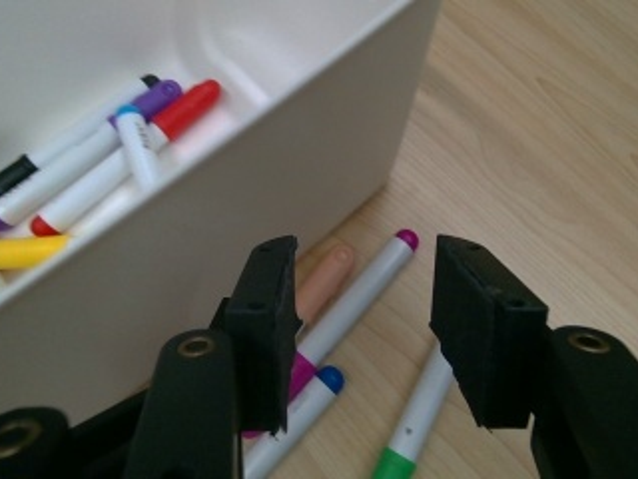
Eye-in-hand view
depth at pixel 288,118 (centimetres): 11.6
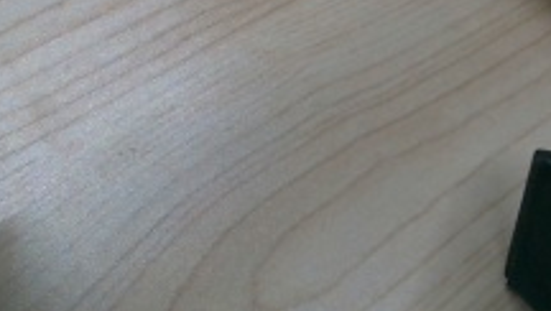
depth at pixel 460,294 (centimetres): 10.8
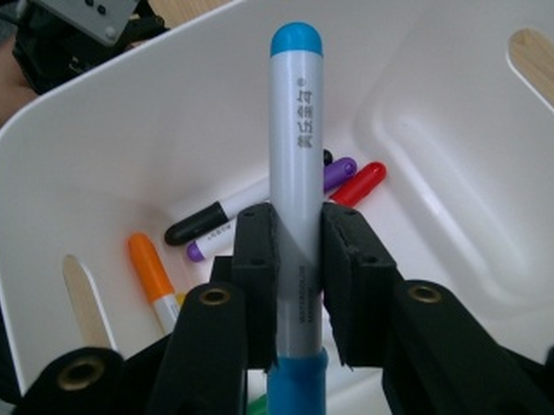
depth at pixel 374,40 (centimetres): 22.2
